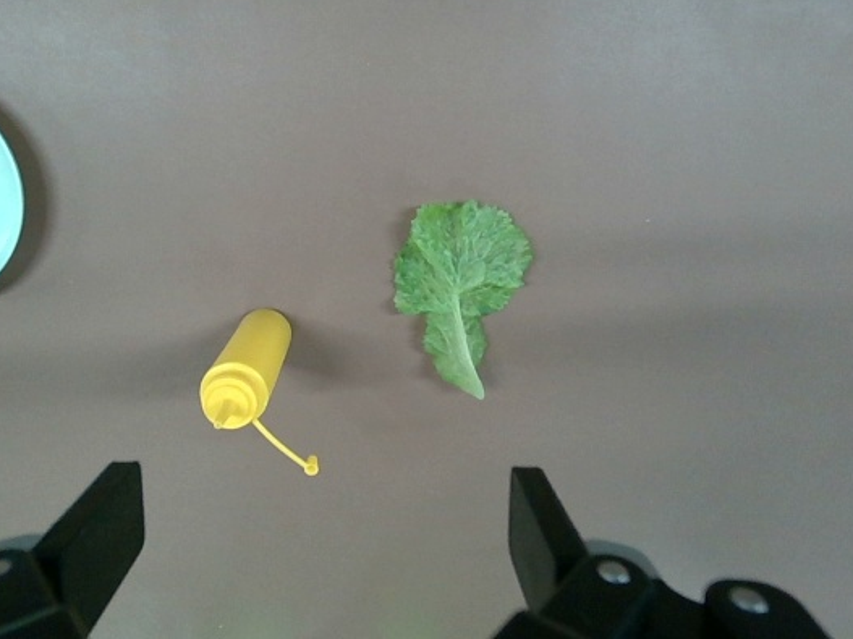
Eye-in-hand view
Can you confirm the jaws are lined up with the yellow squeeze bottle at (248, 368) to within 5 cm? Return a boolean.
false
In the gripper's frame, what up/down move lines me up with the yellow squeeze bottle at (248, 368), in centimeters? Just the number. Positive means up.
-5.0
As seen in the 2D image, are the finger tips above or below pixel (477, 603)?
above
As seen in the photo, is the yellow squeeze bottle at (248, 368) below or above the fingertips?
above
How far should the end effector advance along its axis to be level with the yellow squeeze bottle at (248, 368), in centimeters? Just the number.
26.6
